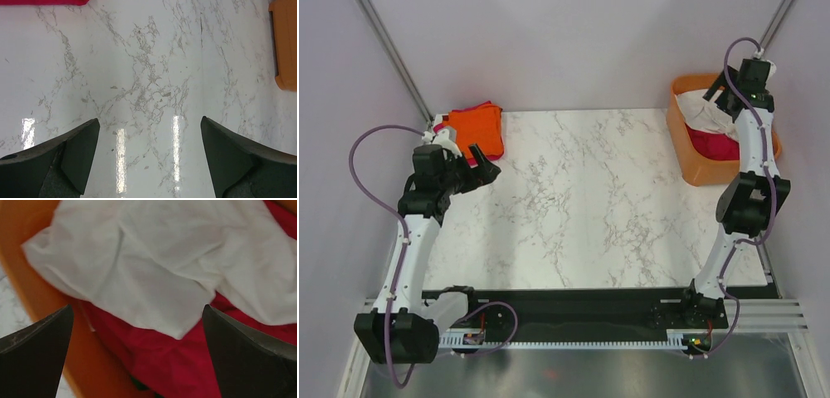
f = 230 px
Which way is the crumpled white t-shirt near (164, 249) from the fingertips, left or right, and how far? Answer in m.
0.031 right
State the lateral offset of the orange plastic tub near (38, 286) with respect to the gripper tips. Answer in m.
0.111 left
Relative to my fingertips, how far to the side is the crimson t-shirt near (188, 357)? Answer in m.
0.051 right
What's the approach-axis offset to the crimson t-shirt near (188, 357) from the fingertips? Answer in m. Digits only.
0.011
